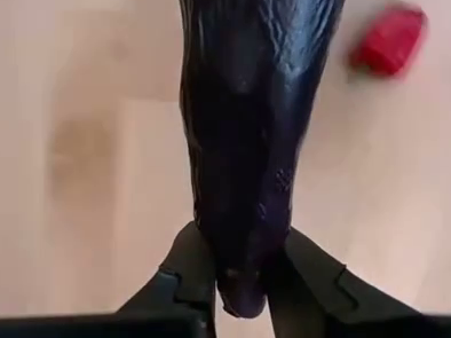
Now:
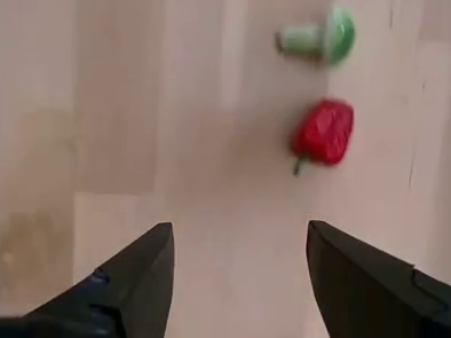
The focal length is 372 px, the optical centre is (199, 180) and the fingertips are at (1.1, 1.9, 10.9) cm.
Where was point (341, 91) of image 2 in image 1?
out of view
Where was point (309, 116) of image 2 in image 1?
[374, 23]
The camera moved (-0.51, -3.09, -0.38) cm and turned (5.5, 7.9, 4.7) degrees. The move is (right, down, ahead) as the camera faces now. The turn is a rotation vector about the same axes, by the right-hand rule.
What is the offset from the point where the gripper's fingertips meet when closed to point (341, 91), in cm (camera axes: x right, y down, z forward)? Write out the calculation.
Same point in image 1: out of view, so can't triangulate
Estimated depth ≈ 20.6 cm
Right of the camera = (x - centre x) * depth / focal length = (341 - 199) * 20.6 / 372 = 7.9 cm
Down from the camera = (y - centre y) * depth / focal length = (91 - 180) * 20.6 / 372 = -4.9 cm
From the fingertips = (right, down, depth) - fingertips = (7.9, -4.9, 20.6) - (1.1, 1.9, 10.9) = (6.8, -6.8, 9.7) cm
Is that point where the fingertips would close? no
